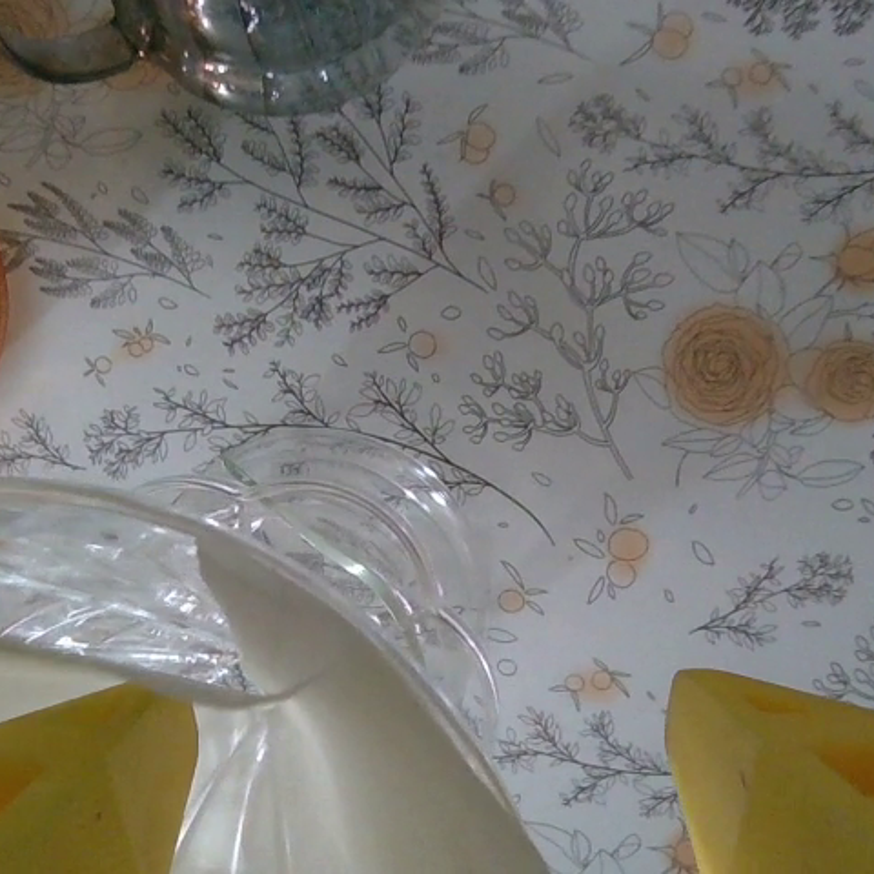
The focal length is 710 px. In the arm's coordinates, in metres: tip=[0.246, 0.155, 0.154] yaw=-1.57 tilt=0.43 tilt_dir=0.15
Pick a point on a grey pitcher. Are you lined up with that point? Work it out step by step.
Grey pitcher: pixel (254, 55)
Going straight down, the gripper lands at: (454, 536)
Error right in the picture ≈ -0.053 m
Error up in the picture ≈ 0.141 m
Picture right, in the arm's axes = (cos(yaw), sin(yaw)) = (cos(-1.57), sin(-1.57)) = (0.001, -1.000)
Picture up, in the arm's axes = (-sin(yaw), cos(yaw)) = (1.000, 0.001)
Move = error right × picture right + error up × picture up = -0.053 × (0.001, -1.000) + 0.141 × (1.000, 0.001) = (0.141, 0.053) m
Target = tip + move = (0.246, 0.155) + (0.141, 0.053) = (0.387, 0.208) m
Distance to move = √(0.141² + 0.053²) = 0.151 m
Lined up (within 0.02 m)? 0.151 ≥ 0.02, so no
